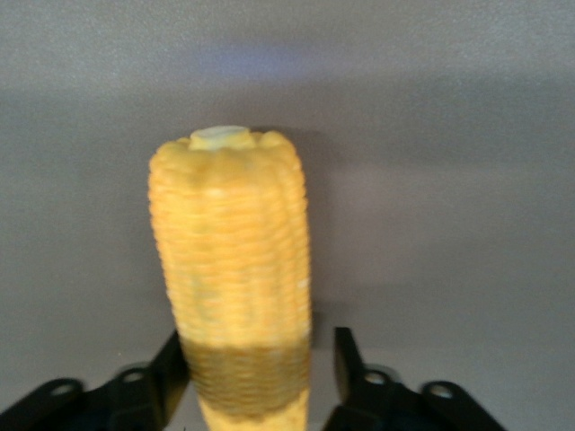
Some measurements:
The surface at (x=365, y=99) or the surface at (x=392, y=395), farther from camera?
the surface at (x=365, y=99)

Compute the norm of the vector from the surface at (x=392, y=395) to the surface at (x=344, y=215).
6.8 centimeters

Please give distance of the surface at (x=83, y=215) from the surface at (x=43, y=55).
6.2 centimeters

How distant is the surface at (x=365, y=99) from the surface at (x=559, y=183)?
8.6 centimeters

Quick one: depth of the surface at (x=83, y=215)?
14.6 centimeters

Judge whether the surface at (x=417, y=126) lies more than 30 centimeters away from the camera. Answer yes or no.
no

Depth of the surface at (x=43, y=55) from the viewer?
12.3 centimeters

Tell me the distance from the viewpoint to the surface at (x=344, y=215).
14.4 centimeters

